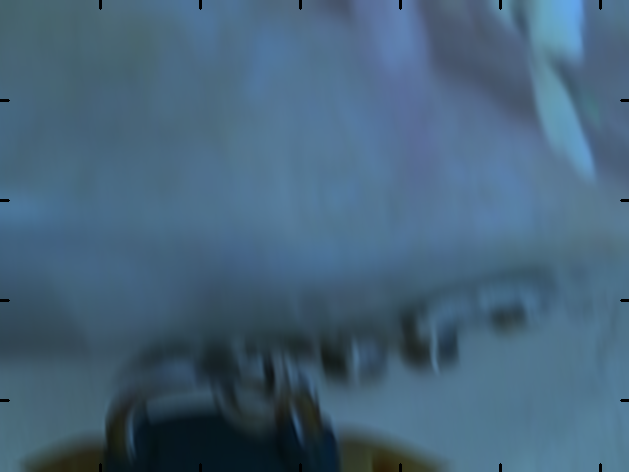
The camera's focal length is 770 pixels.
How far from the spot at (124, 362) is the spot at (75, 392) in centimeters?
1.4
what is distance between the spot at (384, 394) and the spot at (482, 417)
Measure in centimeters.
7.5
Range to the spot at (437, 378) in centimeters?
29.1
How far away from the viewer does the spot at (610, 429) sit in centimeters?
44.1
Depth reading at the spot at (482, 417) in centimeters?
32.1
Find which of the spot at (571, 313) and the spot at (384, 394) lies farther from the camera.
spot at (571, 313)
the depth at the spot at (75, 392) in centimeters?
16.6
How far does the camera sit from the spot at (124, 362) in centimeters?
17.6
